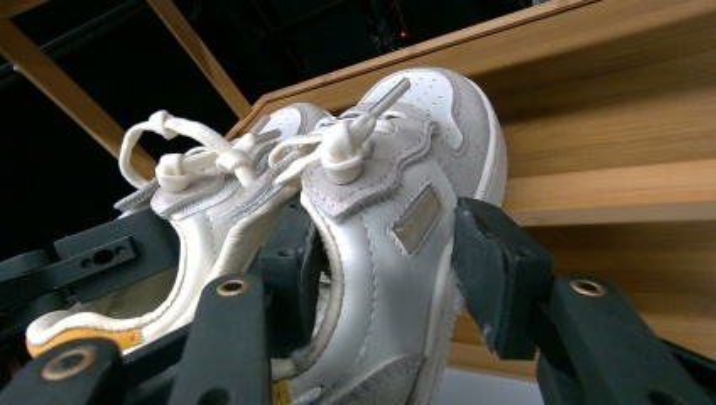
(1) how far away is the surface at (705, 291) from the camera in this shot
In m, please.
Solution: 0.263
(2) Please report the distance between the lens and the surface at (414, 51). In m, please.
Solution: 0.339
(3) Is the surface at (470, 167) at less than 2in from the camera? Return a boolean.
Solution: False
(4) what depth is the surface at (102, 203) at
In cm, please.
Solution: 105.0
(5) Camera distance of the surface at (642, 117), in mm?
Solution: 165
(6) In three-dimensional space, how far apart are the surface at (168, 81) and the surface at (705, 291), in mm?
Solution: 1363
